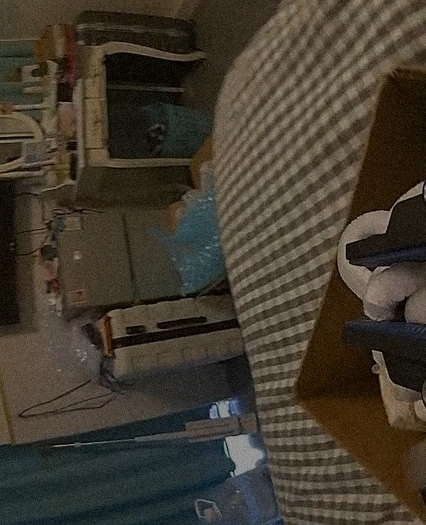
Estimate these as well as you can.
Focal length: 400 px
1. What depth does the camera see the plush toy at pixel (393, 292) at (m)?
0.11 m.
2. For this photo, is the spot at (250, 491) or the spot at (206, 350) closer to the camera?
The spot at (250, 491).
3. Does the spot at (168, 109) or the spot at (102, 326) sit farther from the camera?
The spot at (168, 109).
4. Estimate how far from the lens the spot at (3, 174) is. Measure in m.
1.82 m.
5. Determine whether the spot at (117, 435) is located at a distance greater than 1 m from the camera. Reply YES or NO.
YES.
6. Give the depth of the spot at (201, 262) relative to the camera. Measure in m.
1.43 m.
